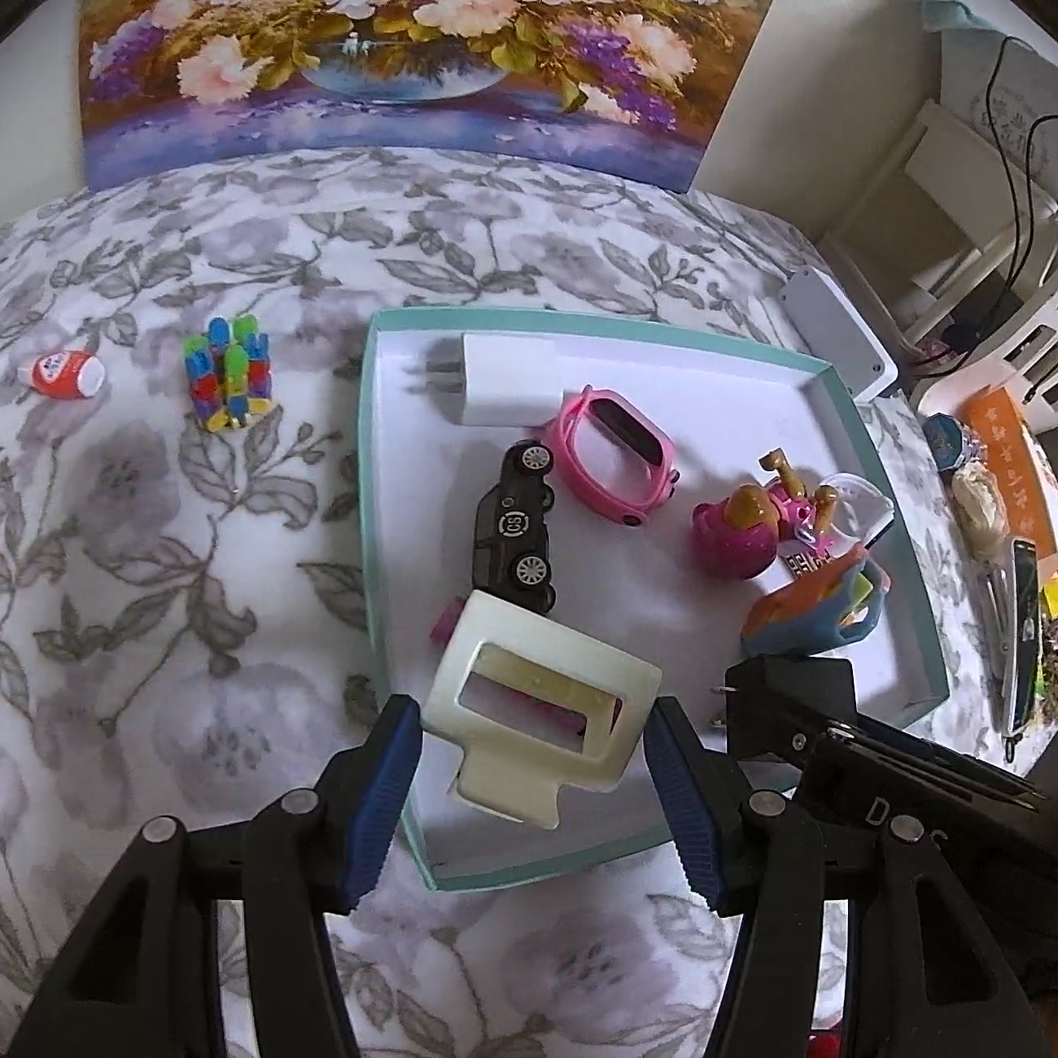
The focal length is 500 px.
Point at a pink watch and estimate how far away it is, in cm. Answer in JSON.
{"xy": [624, 424], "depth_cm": 22.1}
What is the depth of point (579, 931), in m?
0.157
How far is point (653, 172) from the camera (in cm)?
34.3
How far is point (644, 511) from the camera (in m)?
0.207
